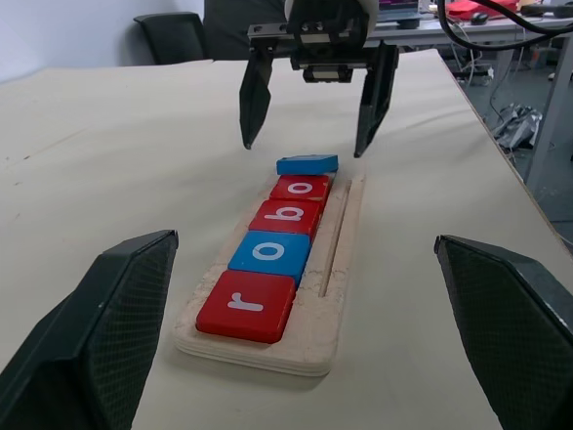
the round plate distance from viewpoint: Can't see any round plate
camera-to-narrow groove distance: 0.174 m
